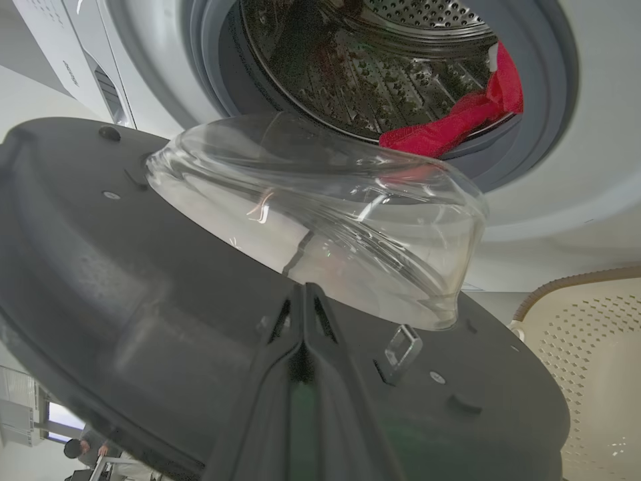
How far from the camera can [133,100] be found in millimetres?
398

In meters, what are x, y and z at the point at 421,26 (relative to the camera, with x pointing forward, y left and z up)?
(0.524, -0.160, 0.339)

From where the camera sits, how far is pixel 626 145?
252mm

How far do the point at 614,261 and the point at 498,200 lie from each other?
148 millimetres

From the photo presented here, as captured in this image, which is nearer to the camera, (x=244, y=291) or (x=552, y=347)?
(x=244, y=291)

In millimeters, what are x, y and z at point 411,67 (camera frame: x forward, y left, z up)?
(542, -148, 282)

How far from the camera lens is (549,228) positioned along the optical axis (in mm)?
377

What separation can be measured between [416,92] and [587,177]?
30.8 cm

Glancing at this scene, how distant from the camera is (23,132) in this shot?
0.163 meters

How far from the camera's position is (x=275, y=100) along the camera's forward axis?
0.405 metres

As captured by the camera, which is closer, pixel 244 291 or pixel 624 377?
pixel 244 291

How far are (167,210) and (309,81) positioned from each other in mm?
401

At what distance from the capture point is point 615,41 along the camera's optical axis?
0.185m

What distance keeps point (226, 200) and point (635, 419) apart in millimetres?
549

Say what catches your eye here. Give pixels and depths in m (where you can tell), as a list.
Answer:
- small metal latch hook (402, 344)
- steel drum (398, 60): 0.545 m

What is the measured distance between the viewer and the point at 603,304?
0.432 metres

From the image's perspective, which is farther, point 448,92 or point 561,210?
point 448,92

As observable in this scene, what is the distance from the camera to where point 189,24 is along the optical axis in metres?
0.269
